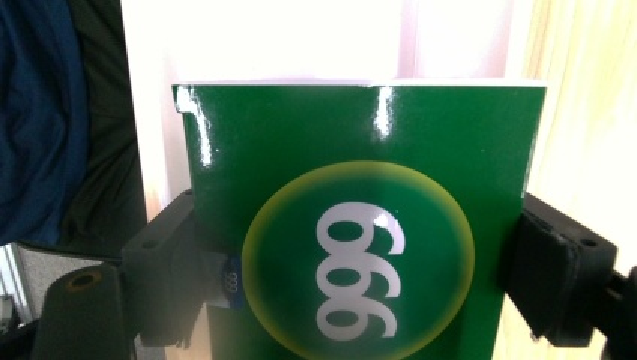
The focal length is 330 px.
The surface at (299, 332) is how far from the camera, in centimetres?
8.4 cm

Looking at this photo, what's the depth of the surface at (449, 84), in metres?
0.067 m

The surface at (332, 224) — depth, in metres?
0.076 m

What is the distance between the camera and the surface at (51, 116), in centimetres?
32.0 cm

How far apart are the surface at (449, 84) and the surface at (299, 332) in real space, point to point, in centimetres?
6.9 cm

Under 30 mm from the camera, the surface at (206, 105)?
no

